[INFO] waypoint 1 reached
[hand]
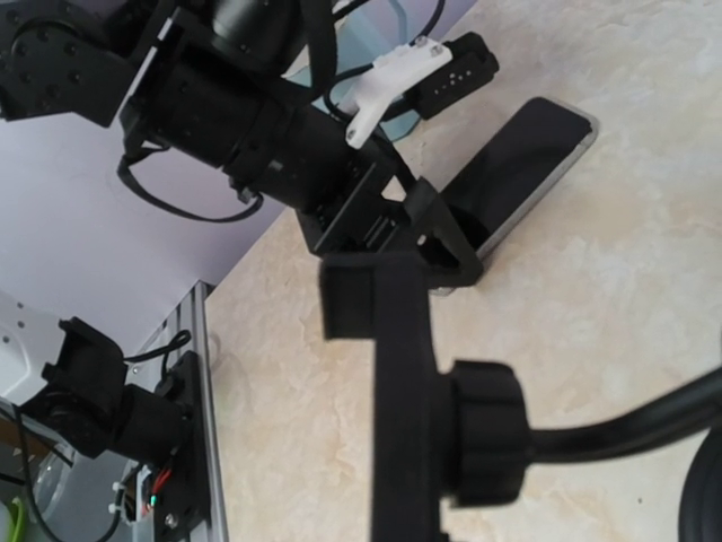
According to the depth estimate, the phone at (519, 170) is 353 mm from the camera.
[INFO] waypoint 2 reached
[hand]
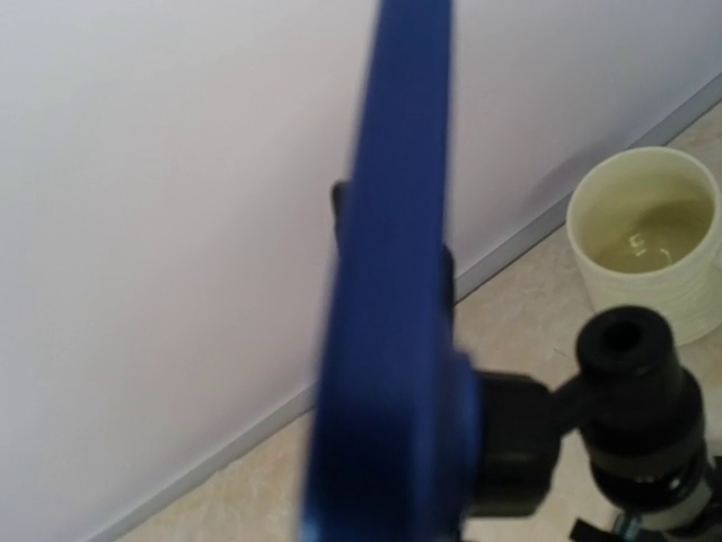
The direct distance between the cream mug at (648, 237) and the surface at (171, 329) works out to 357 mm.
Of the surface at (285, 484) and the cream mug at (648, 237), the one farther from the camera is the surface at (285, 484).
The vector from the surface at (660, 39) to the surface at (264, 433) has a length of 474 mm.
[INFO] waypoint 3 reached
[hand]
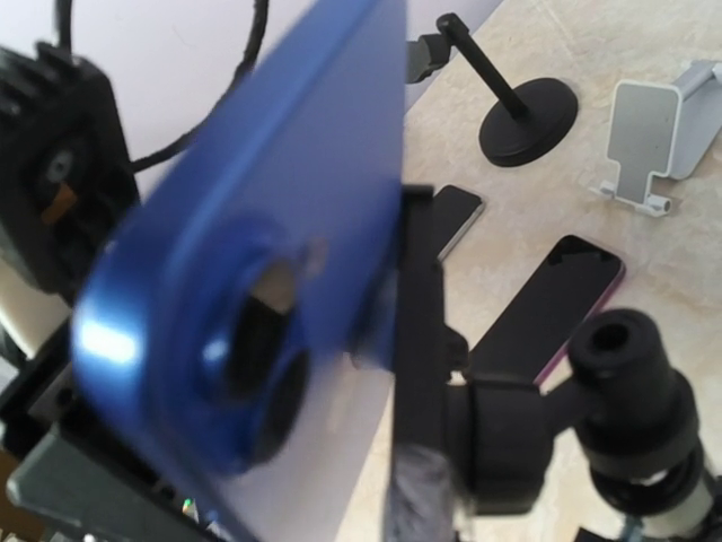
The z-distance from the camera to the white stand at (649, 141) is 403 mm.
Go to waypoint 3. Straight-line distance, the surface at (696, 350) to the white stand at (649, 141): 164 mm.
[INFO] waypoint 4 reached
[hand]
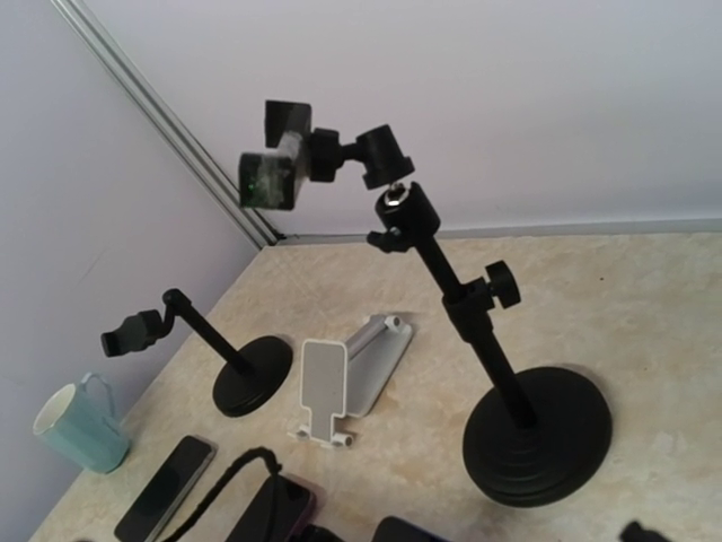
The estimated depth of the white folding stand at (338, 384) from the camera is 513 mm.
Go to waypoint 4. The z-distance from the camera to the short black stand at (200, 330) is 630 mm.
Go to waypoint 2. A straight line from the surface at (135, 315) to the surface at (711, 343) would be 399 mm long.
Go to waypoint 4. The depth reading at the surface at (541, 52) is 454 mm.
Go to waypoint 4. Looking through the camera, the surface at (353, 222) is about 835 mm away.
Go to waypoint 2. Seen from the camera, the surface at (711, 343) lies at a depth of 323 mm.
